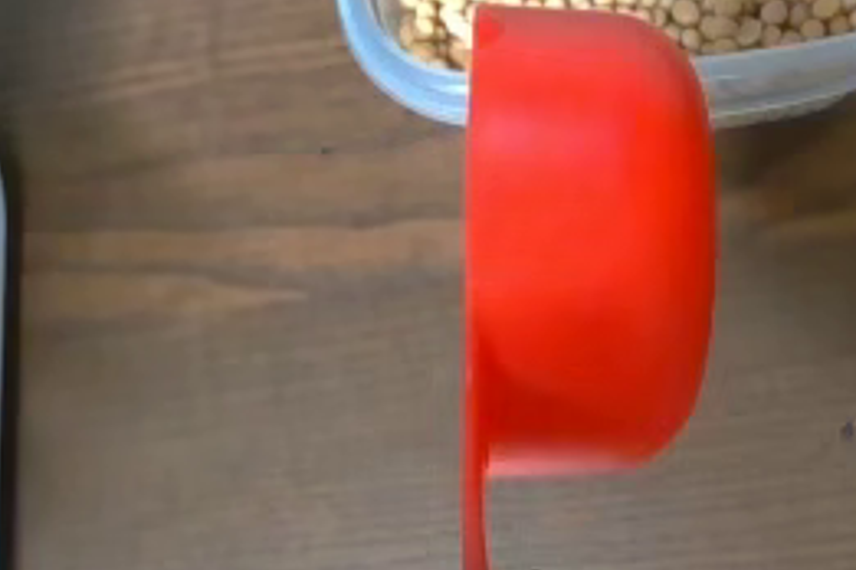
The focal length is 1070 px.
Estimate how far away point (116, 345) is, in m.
0.341
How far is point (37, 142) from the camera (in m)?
0.364
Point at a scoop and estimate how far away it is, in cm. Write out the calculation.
Position in the image: (591, 122)
Edge pixels: (468, 355), (704, 357)
Apparent size = √((704 - 468)² + (357 - 355)²) = 236 px
Actual size ≈ 2.5 cm
Distance from the camera = focal length × actual size / apparent size = 1070 × 2.5 / 236 = 11.3 cm
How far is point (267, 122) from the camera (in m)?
0.349
